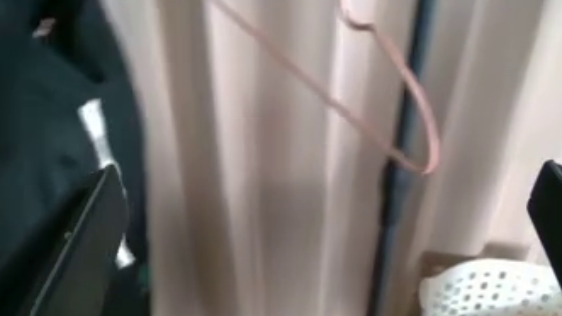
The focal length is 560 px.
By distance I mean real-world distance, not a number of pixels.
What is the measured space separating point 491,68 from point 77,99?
2.505 feet

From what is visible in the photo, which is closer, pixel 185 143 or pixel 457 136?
pixel 185 143

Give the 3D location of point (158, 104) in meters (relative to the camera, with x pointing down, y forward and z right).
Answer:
(-0.078, 0.838, -0.180)

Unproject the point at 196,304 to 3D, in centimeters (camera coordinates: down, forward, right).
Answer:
(29.8, 111.3, -17.1)

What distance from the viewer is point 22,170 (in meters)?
0.37

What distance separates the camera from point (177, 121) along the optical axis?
2.830 ft

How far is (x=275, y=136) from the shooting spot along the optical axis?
93.9 centimetres

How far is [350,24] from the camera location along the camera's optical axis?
82.4 cm

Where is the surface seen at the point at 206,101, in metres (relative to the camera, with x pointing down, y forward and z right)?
(-0.079, 0.801, -0.105)

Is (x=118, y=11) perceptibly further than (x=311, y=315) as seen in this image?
No

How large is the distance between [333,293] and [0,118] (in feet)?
3.17

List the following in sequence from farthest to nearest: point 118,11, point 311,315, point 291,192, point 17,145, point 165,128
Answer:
point 311,315
point 291,192
point 165,128
point 118,11
point 17,145

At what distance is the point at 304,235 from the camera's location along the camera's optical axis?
1035 mm

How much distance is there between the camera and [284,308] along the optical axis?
3.886 feet

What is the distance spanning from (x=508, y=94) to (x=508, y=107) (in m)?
0.03

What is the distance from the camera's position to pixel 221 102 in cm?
81.2

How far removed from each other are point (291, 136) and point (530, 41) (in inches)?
17.09

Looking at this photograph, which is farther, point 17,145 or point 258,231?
point 258,231

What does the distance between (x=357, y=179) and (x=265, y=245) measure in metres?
0.22

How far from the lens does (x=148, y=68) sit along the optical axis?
79.9 centimetres

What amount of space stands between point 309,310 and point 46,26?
81.1 centimetres

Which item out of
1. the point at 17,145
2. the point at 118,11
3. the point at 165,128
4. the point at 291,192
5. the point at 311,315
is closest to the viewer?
the point at 17,145

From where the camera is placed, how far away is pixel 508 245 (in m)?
1.32
